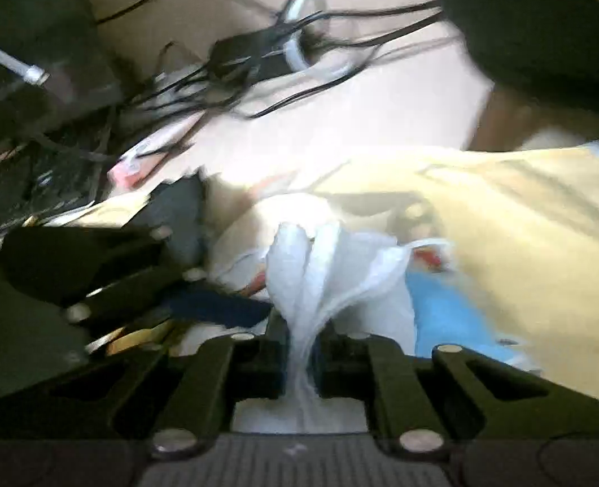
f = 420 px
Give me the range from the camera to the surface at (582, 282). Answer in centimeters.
Around 16.9 cm
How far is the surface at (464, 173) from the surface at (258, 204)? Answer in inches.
Around 5.8 in
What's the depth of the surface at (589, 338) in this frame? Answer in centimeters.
Around 15.4 cm
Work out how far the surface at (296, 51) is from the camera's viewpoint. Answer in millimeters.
Around 332 mm
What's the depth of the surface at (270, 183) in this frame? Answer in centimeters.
Around 31.4 cm
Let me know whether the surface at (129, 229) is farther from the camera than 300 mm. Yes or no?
No
